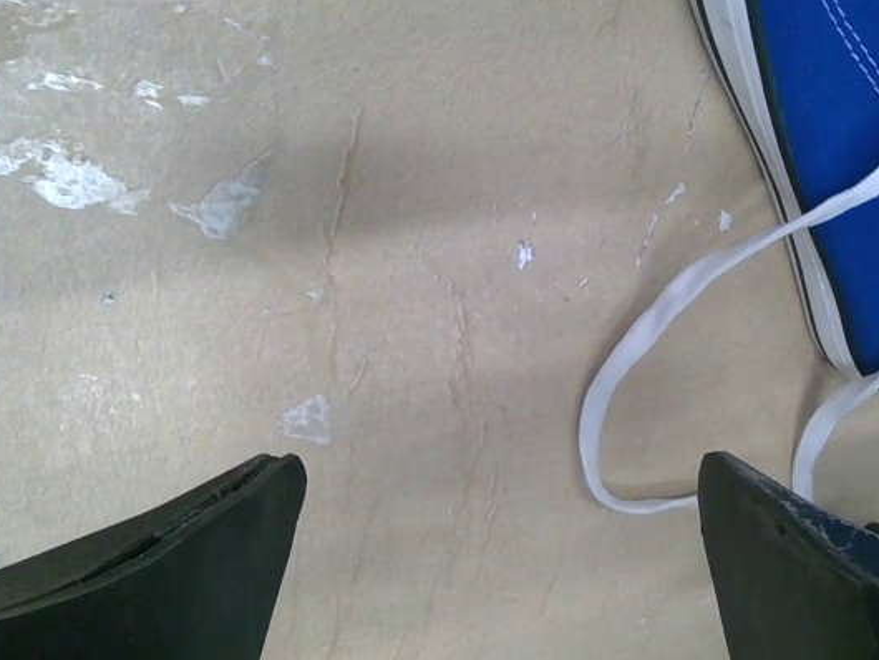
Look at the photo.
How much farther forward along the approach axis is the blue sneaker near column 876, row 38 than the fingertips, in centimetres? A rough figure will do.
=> 11 centimetres
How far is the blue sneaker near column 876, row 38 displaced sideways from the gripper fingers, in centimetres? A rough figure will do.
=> 10 centimetres to the right
